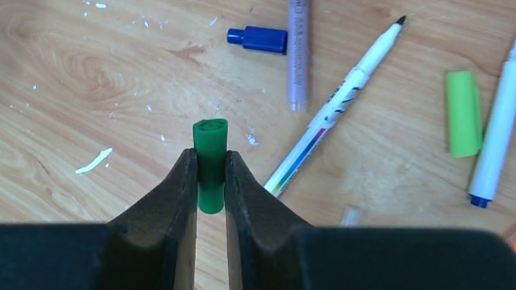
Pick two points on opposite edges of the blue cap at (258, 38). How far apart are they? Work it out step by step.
Real size ≈ 3.5 cm
Opposite edges: (227, 34), (286, 42)
Size in the image = √((286 - 227)² + (42 - 34)²) = 60 px
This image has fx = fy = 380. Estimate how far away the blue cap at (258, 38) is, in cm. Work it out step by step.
Depth = focal length × real size / size in the image = 380 × 3.5 / 60 = 22.2 cm
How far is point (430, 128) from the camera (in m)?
0.19
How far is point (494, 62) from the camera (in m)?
0.18
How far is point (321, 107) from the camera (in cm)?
21.1
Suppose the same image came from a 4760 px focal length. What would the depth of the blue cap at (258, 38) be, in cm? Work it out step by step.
Depth = focal length × real size / size in the image = 4760 × 3.5 / 60 = 277.7 cm
